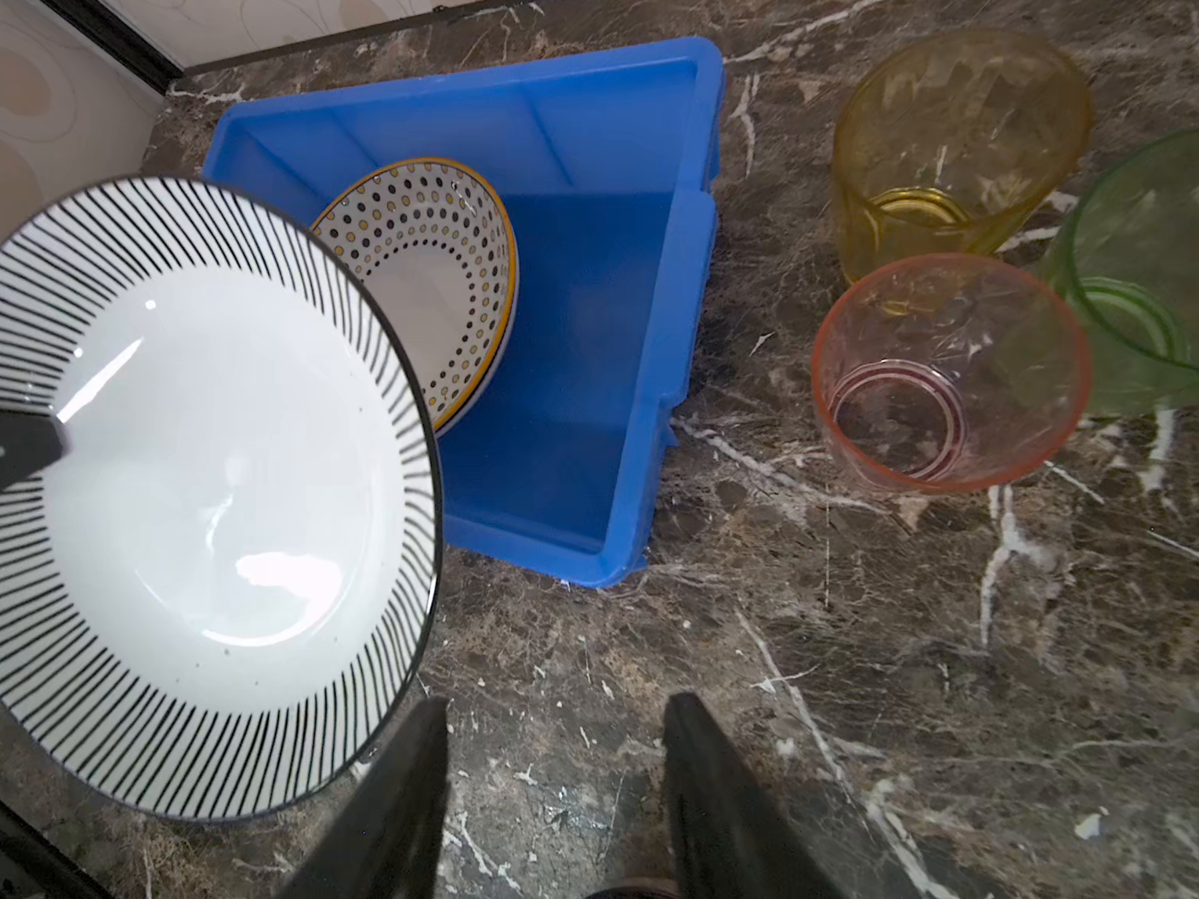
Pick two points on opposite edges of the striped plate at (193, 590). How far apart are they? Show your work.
Real span ≈ 20.0 cm
Opposite edges: (185, 818), (188, 180)
Span in pixels = sqrt((188 - 185)^2 + (818 - 180)^2) = 638 px
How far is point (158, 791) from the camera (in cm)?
18.6
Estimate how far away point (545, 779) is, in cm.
29.6
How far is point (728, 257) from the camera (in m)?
0.324
